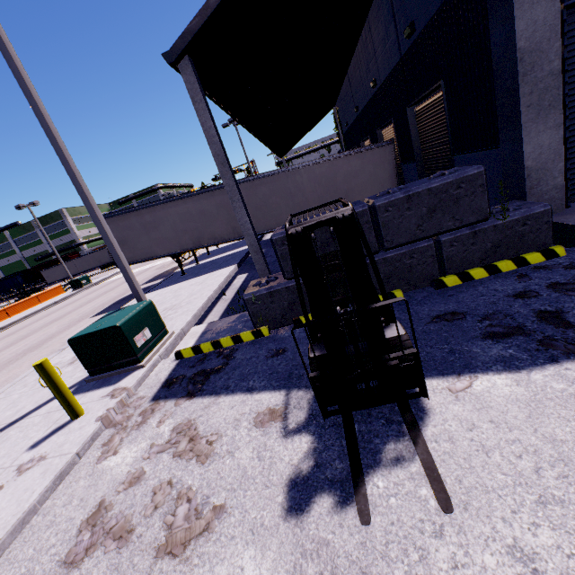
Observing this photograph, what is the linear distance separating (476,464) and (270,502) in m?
1.85

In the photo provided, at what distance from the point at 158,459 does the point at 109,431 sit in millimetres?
1542

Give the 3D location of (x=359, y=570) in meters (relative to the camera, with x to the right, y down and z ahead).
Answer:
(0.51, 2.00, 2.04)

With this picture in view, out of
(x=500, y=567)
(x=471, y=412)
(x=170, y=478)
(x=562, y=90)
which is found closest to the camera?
(x=500, y=567)

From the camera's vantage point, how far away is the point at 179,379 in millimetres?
5457

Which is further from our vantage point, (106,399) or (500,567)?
(106,399)

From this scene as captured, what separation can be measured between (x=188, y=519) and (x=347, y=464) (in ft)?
5.39

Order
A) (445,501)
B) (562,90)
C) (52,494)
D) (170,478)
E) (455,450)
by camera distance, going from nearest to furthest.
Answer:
(445,501), (455,450), (170,478), (52,494), (562,90)

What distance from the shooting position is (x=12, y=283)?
6712 cm

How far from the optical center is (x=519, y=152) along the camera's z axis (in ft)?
18.3

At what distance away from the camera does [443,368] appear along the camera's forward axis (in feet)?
11.5

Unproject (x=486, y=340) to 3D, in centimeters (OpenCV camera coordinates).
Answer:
(258, 68, 373)

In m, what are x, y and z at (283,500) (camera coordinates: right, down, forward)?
(-0.04, 1.98, 2.67)

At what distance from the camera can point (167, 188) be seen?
7975cm

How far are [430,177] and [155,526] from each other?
654 centimetres

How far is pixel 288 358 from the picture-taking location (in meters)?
4.89

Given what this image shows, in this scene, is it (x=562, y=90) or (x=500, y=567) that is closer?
(x=500, y=567)

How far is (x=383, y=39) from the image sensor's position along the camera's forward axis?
11000mm

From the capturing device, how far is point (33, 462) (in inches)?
169

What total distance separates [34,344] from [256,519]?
51.5ft

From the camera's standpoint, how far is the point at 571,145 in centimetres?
573

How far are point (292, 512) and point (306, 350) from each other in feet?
8.36

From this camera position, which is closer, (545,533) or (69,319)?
(545,533)
